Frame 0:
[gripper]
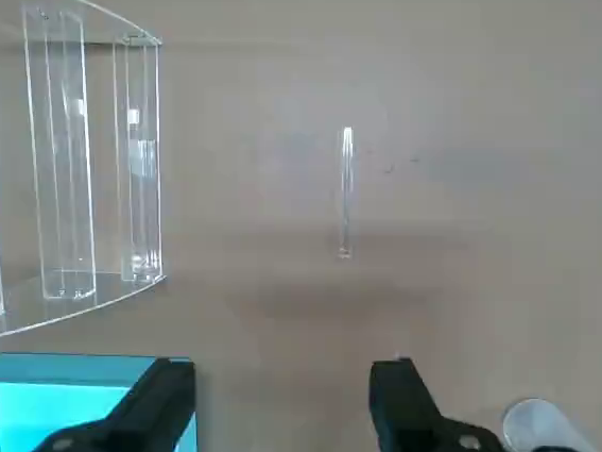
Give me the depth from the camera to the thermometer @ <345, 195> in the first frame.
Estimated at 55.3 cm.

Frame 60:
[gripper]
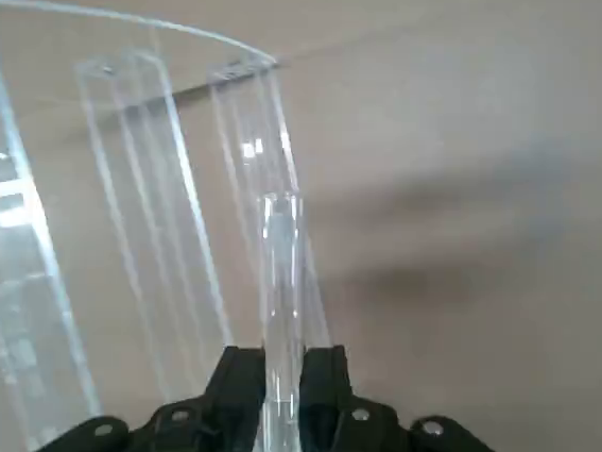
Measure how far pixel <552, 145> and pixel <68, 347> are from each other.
My estimate is 51.5 cm.

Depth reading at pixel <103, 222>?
42.0 cm or so.

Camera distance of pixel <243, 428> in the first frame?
Approximately 60.7 cm.

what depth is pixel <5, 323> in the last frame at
Roughly 48.0 cm from the viewpoint.

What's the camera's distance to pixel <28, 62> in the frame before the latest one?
About 54.3 cm.

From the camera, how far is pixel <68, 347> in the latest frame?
The depth is 46.1 cm.

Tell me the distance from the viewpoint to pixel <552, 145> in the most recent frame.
30.1 cm, roughly.

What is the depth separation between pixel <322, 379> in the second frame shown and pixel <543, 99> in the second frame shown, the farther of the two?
I'd say 17.9 cm.

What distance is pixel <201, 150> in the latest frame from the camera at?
Roughly 37.7 cm.

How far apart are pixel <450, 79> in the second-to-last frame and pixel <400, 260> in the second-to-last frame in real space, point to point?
Close to 24.5 cm.

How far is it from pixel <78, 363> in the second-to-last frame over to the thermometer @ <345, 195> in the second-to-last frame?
Close to 44.9 cm.

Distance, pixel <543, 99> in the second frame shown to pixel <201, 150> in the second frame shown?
That's roughly 28.1 cm.

